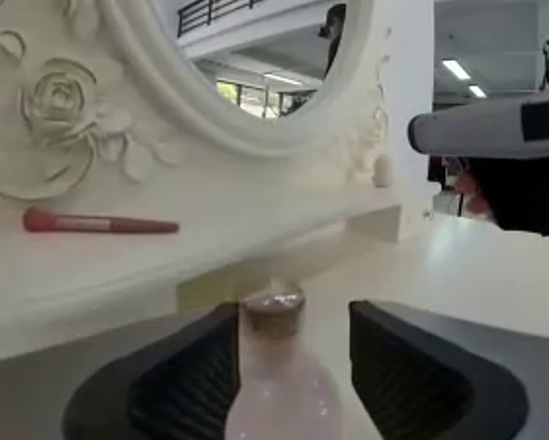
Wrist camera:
**Question:** which is deeper the spot at (129, 176) or the spot at (532, 63)
**Answer:** The spot at (532, 63).

**Question:** Which is at a greater distance from the camera, the spot at (393, 151) or the spot at (467, 67)?
**Answer:** The spot at (467, 67).

**Question:** Depth of the spot at (254, 122) from the viewer?
**Answer:** 13.4 in.

